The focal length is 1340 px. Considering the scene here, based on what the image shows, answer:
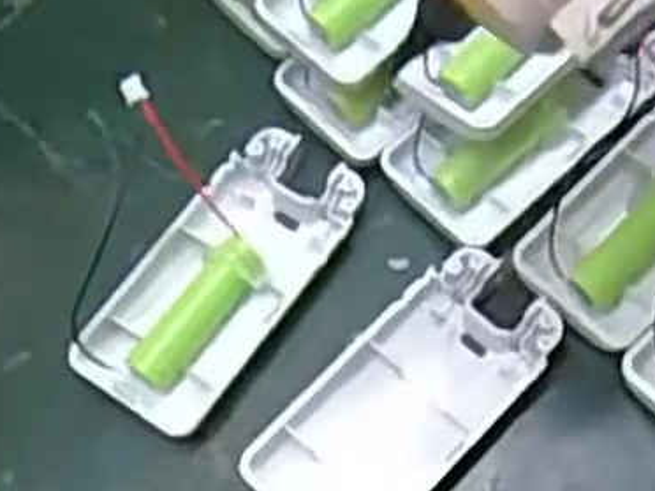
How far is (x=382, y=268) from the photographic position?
414 millimetres

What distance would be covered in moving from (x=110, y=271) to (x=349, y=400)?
0.284 ft

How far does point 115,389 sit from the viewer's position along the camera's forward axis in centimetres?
39.8

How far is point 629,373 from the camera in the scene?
37.7cm

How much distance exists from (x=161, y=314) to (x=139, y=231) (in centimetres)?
3.0

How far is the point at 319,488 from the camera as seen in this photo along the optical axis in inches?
14.84

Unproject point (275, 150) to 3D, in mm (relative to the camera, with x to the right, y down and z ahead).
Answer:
(-16, -30, 421)

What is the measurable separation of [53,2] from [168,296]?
12.2 centimetres

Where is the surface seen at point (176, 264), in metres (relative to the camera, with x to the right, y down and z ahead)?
(-0.045, 0.006, 0.413)

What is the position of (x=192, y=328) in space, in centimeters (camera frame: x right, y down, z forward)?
(-3.9, 2.4, 40.0)

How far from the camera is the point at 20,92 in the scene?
1.493ft

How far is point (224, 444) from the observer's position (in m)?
0.39

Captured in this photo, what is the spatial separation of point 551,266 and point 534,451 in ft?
0.18

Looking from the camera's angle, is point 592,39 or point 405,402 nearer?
point 592,39

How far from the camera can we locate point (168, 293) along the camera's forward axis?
0.41m

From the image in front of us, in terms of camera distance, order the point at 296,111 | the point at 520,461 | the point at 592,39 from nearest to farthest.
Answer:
the point at 592,39
the point at 520,461
the point at 296,111

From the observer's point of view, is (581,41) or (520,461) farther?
(520,461)

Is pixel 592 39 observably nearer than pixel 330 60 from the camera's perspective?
Yes

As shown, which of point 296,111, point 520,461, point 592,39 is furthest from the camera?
point 296,111

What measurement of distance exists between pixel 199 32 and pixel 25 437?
143mm

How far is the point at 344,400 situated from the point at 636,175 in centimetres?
11.2

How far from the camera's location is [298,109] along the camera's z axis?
43.0cm

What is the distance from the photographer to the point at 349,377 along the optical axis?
0.39 m
